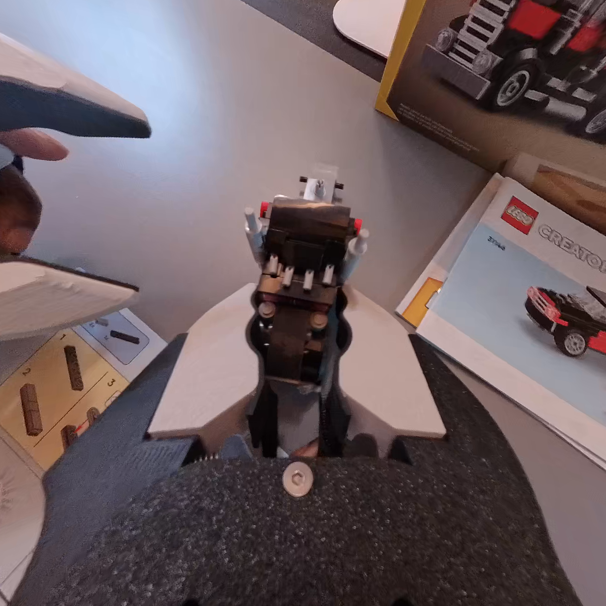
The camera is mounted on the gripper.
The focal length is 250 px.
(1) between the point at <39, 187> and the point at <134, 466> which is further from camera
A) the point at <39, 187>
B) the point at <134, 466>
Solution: A
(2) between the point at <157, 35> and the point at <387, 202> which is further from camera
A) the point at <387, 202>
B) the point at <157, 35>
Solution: B
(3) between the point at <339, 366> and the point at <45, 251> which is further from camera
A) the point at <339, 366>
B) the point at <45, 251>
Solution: B
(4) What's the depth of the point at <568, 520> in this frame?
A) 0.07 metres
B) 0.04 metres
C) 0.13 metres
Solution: C
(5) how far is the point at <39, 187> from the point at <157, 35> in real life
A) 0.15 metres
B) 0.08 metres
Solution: A
